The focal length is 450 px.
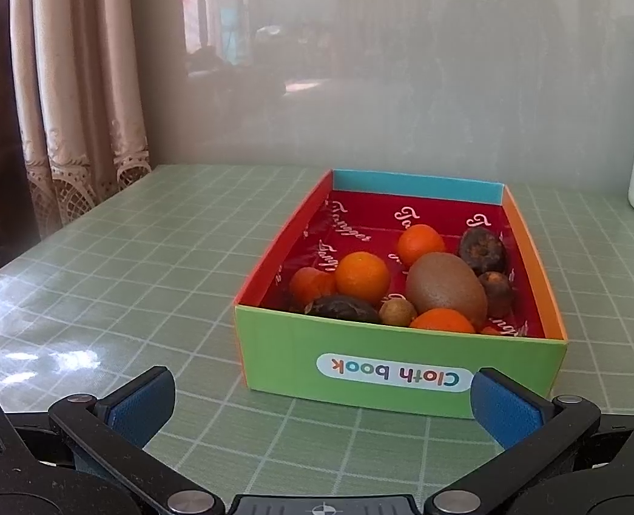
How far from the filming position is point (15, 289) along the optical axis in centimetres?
34.7

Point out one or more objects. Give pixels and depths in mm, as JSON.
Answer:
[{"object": "brown kiwi", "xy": [446, 286], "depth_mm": 268}, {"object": "small tan fruit", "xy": [398, 310], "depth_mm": 273}, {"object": "colourful cardboard box", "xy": [386, 365], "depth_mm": 213}]

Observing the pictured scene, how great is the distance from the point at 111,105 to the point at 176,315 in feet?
1.572

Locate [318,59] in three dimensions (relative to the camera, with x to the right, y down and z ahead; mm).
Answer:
(1, -281, 599)

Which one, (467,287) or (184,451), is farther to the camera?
(467,287)

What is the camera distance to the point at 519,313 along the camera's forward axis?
28.3 cm

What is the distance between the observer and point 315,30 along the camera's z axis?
582 millimetres

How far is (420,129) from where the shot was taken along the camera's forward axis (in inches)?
23.68

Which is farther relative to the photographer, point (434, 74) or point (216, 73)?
point (216, 73)

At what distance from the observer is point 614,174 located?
0.537 m

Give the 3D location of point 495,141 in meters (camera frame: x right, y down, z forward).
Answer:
(0.246, -0.161, 0.576)

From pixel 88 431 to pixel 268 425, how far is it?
156 mm

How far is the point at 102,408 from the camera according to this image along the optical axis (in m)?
0.093

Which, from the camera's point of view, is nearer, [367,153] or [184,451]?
[184,451]

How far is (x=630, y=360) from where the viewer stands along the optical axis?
25.0cm

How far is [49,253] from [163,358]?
0.234 meters

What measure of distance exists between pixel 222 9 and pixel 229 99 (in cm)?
14.4

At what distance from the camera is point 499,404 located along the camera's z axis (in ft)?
0.374
